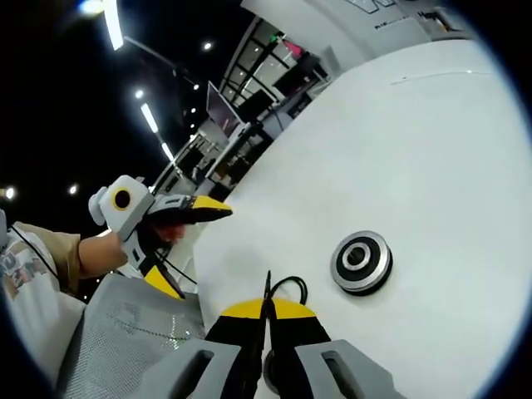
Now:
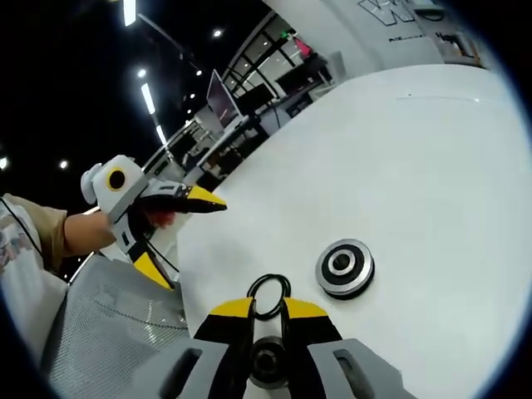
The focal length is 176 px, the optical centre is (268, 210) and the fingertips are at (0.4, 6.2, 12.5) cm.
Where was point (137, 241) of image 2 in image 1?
[147, 256]
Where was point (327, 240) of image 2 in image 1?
[340, 235]
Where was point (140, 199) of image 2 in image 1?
[148, 215]
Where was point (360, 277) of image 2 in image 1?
[377, 270]
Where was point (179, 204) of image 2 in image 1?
[186, 216]
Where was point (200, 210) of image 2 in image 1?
[207, 219]
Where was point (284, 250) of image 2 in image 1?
[298, 250]
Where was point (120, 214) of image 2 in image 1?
[129, 232]
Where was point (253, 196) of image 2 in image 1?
[263, 200]
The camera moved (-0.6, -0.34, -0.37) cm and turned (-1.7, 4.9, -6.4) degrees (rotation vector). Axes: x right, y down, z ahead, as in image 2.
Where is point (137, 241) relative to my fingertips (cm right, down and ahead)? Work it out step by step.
Match in image 1: (147, 256)
Lens distortion: too large to triangulate
Estimated depth ≈ 14.8 cm
Right of the camera ≈ -13.9 cm
Down from the camera ≈ 3.3 cm
From the fingertips = (right, down, depth) − fingertips = (-13.9, 3.3, 14.8) − (0.4, 6.2, 12.5) = (-14.3, -2.9, 2.3) cm
Between the fingers? no
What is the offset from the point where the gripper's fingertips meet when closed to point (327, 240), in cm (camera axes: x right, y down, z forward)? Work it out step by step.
Match in image 1: (340, 235)
Lens distortion: small
Without the rotation = (340, 235) rotated by (1.7, -4.9, 6.4) degrees = (320, 236)
Shift in x = 320 − 327 = -7 px, too small to triangulate
Estimated depth ≈ 15.6 cm
Right of the camera ≈ 5.6 cm
Down from the camera ≈ 2.8 cm
From the fingertips = (right, down, depth) − fingertips = (5.6, 2.8, 15.6) − (0.4, 6.2, 12.5) = (5.2, -3.4, 3.1) cm
Between the fingers? no
